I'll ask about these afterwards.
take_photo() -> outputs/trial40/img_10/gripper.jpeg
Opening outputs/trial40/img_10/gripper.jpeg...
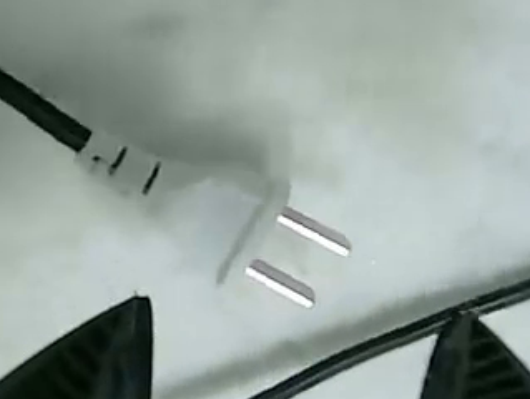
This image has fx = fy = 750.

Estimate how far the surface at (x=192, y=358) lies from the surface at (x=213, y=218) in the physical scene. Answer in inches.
The distance is about 1.3 in.

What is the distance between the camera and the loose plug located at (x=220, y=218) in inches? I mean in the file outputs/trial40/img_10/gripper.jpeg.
The loose plug located at (x=220, y=218) sits about 6.2 in away.

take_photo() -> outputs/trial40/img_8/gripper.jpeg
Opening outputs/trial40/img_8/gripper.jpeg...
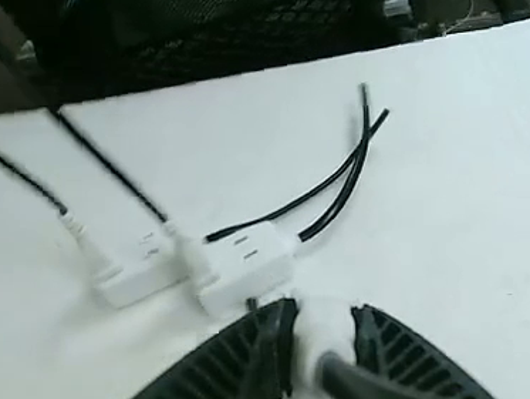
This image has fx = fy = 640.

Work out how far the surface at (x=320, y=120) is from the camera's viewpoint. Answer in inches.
The depth is 15.2 in.

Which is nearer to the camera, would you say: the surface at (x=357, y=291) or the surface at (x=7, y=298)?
The surface at (x=357, y=291) is nearer.

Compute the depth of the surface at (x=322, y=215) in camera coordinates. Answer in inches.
The surface at (x=322, y=215) sits about 12.7 in away.

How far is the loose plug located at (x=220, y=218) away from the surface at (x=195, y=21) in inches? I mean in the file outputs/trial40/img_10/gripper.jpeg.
Estimated: 1.6 in.

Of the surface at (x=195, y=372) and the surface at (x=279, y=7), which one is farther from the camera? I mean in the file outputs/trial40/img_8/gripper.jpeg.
My answer is the surface at (x=279, y=7).

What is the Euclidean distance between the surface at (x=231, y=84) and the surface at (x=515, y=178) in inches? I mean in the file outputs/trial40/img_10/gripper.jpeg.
2.6 in

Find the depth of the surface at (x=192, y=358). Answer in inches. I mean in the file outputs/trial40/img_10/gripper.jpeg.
Roughly 6.5 in from the viewpoint.

